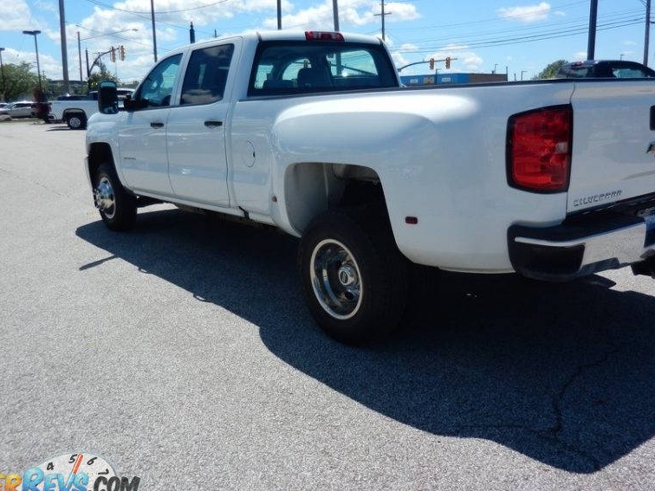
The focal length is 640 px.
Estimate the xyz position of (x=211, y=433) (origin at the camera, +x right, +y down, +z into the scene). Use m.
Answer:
(-0.53, 0.86, 2.96)

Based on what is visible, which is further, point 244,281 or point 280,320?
point 244,281

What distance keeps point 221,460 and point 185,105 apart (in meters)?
3.48

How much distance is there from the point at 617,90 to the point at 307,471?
7.54ft

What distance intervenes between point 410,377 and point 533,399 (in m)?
0.64

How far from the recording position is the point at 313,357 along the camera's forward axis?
3760 mm

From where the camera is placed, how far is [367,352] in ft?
12.5

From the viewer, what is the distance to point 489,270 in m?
3.20

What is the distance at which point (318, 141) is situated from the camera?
3.74 meters

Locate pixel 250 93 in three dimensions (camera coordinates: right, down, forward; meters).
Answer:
(-0.58, -1.15, 4.82)

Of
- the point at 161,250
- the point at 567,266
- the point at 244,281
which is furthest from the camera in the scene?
the point at 161,250

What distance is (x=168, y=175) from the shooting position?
18.8 ft

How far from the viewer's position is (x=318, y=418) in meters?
3.08

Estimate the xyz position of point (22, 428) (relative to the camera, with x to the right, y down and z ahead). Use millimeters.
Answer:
(-1436, 860, 3062)

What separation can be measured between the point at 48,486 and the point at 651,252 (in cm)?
310

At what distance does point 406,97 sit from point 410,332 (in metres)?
1.53

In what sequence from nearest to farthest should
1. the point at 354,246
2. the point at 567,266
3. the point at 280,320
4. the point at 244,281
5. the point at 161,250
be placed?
1. the point at 567,266
2. the point at 354,246
3. the point at 280,320
4. the point at 244,281
5. the point at 161,250

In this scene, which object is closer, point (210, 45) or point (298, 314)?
point (298, 314)

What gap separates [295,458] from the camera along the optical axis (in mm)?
2747

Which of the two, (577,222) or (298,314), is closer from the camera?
(577,222)

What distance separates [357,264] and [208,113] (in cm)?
209

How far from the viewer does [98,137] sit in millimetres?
6963

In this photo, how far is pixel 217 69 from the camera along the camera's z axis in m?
5.14
